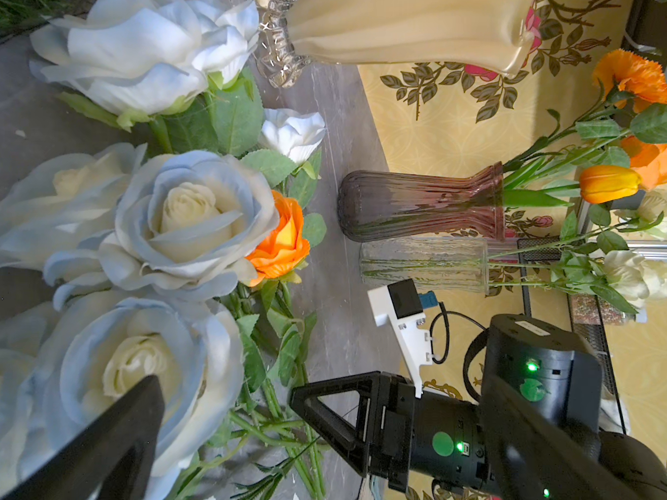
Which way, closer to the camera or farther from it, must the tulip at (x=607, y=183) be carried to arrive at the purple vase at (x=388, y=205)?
farther

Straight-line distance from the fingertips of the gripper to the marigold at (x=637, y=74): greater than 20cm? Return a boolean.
true

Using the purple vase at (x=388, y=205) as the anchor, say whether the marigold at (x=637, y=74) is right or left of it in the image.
right

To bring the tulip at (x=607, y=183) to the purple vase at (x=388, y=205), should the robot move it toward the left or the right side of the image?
left

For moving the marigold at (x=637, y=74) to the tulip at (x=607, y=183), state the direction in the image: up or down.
down

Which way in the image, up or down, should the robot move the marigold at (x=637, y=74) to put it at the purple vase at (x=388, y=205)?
down

